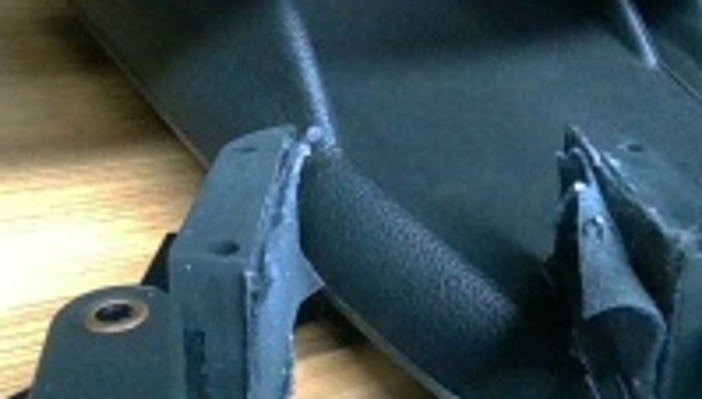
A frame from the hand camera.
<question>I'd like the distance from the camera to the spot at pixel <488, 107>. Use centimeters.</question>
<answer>around 12.9 cm</answer>
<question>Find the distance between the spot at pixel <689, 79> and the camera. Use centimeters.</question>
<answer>around 15.8 cm</answer>
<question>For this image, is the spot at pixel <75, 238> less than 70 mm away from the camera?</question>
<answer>no</answer>
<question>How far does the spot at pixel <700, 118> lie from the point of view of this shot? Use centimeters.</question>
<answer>around 14.0 cm</answer>
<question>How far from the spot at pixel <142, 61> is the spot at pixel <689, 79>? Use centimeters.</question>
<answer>around 11.1 cm</answer>
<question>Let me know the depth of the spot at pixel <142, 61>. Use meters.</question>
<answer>around 0.140 m</answer>
